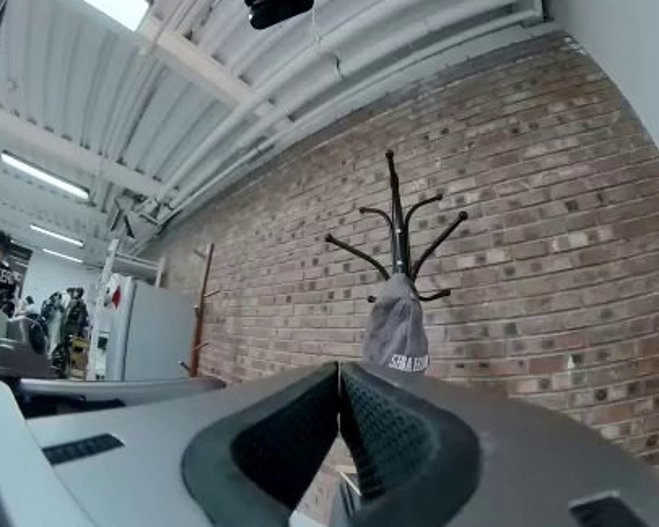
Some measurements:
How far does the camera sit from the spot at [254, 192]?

5.9 ft, roughly.

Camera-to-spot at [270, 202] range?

That's 5.2 ft.

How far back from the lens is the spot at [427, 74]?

Approximately 3.4 ft.

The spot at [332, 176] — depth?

Depth: 4.2 ft.

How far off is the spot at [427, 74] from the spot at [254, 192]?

Just about 4.6 ft.

